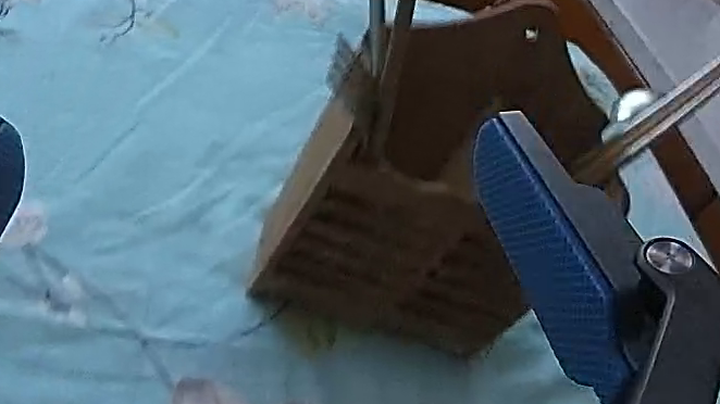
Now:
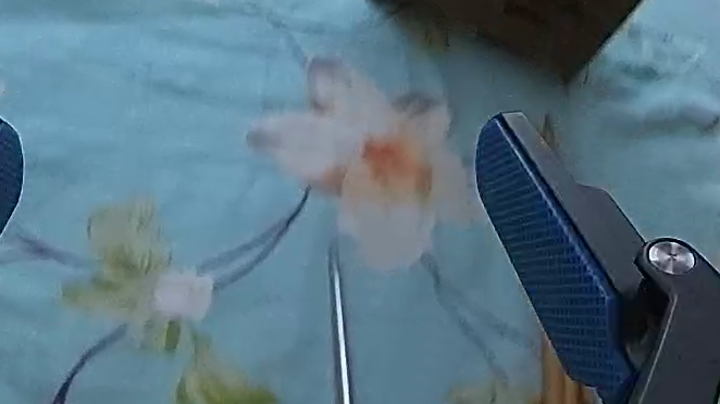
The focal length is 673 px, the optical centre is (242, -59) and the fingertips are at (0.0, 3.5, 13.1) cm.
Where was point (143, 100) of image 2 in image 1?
out of view
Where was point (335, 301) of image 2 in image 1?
out of view
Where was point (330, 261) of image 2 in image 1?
out of view
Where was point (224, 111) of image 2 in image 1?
out of view
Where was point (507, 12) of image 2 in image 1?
[399, 309]
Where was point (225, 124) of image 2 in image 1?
out of view
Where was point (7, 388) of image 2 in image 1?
out of view
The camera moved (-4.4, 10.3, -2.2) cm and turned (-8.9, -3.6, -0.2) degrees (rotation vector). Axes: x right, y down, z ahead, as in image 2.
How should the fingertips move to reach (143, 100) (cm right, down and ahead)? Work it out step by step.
Match in image 1: out of view, so can't triangulate
Estimated depth ≈ 26.0 cm
Right of the camera ≈ -3.9 cm
Down from the camera ≈ 6.3 cm
Offset = (right, down, depth) - fingertips = (-3.9, 6.3, 26.0) - (0.0, 3.5, 13.1) = (-3.9, 2.8, 12.9) cm
Between the fingers? no
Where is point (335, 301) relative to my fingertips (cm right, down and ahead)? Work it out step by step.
Match in image 1: out of view, so can't triangulate
Estimated depth ≈ 21.6 cm
Right of the camera ≈ 3.3 cm
Down from the camera ≈ 13.0 cm
Offset = (right, down, depth) - fingertips = (3.3, 13.0, 21.6) - (0.0, 3.5, 13.1) = (3.3, 9.5, 8.5) cm
Between the fingers? no
